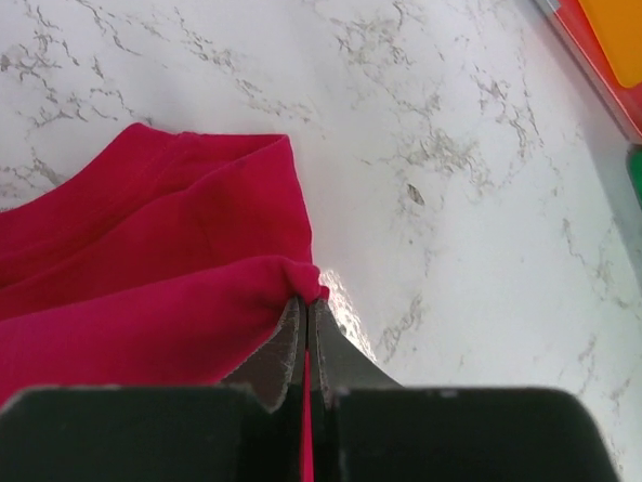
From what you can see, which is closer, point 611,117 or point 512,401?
point 512,401

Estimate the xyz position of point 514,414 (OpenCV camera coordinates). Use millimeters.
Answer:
(15, 13, 32)

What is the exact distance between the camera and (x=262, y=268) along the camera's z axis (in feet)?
0.48

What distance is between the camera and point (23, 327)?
0.517 feet

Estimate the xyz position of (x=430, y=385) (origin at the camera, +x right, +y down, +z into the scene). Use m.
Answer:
(0.059, 0.078, 0.229)

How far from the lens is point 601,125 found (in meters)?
0.24

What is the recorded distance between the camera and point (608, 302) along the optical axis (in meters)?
0.25

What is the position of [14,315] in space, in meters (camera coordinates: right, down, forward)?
(-0.135, 0.033, 0.182)

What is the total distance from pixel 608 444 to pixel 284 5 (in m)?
0.31

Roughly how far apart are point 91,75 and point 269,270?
0.14 metres

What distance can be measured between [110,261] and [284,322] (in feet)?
0.37

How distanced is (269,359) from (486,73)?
20.8 cm

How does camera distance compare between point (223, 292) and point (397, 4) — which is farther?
point (397, 4)

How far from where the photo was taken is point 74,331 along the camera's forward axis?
154 millimetres

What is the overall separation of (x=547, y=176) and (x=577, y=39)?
0.230ft

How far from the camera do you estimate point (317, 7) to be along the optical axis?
0.21 m

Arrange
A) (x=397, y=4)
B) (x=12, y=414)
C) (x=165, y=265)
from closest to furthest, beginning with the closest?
(x=12, y=414) < (x=165, y=265) < (x=397, y=4)

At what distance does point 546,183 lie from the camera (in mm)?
238

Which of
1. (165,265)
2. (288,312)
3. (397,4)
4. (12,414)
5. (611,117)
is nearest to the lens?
(12,414)

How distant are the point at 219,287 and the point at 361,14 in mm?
161

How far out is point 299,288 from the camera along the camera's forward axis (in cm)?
14.2

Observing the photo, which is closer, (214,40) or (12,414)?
(12,414)

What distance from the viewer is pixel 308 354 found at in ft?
0.32
